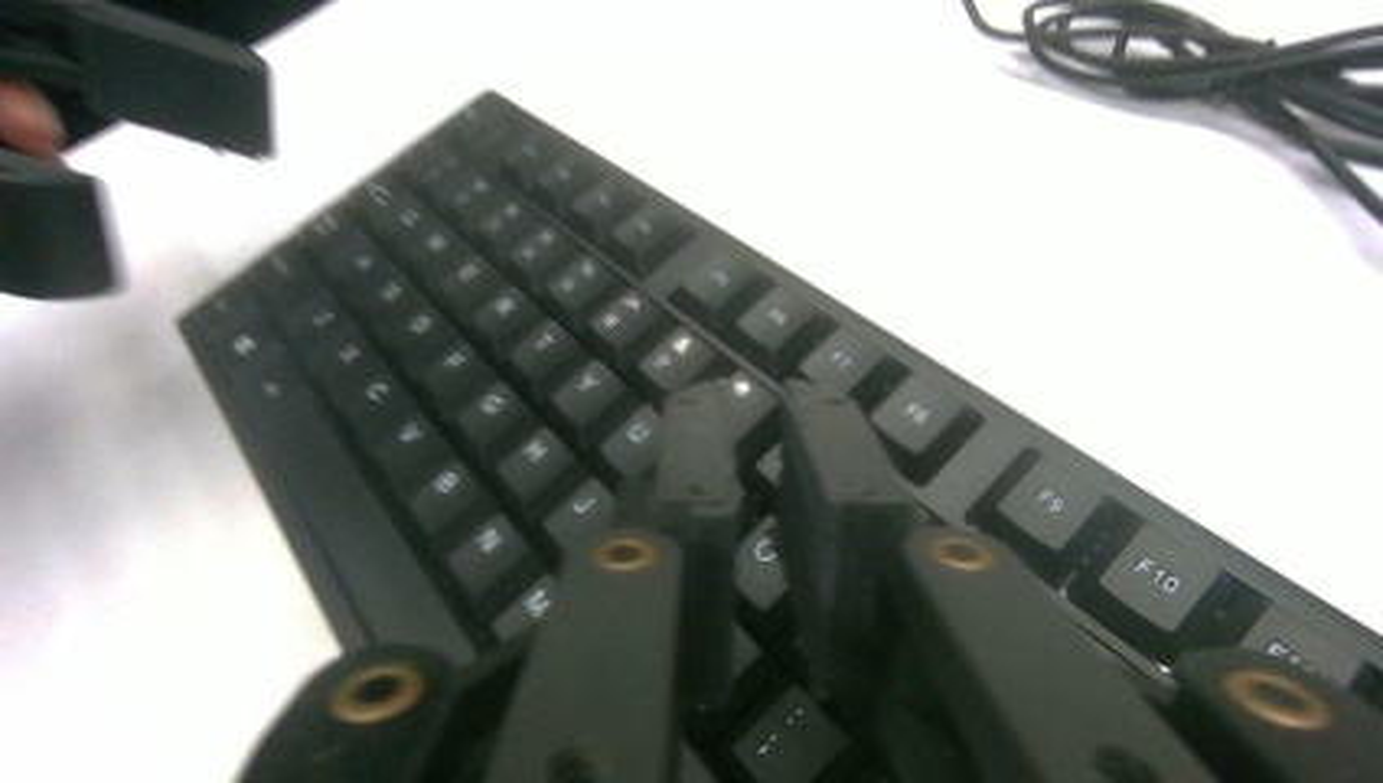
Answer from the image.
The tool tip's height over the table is 5.0 centimetres.
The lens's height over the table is 14.6 centimetres.
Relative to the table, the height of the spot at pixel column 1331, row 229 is 0.0 centimetres.
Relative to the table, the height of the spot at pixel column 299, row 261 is 1.9 centimetres.
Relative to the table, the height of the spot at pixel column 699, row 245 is 2.0 centimetres.
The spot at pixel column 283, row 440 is 1.7 centimetres above the table.
